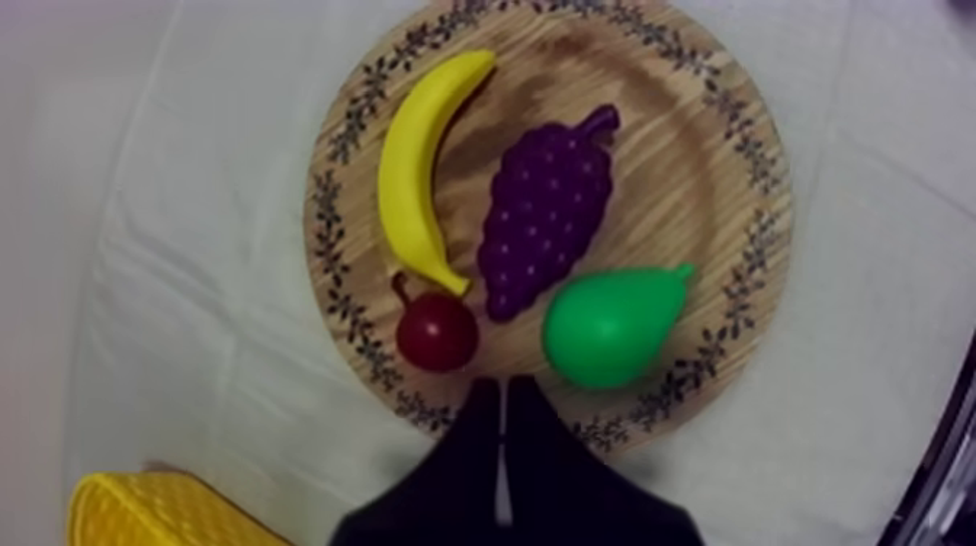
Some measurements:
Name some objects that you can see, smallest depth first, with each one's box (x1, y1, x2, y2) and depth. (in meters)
- green toy pear: [543, 264, 694, 389], 0.291 m
- purple toy grapes: [478, 105, 620, 322], 0.302 m
- round wooden plate: [305, 0, 792, 455], 0.329 m
- red toy cherry: [392, 273, 479, 373], 0.329 m
- yellow toy banana: [378, 51, 495, 296], 0.344 m

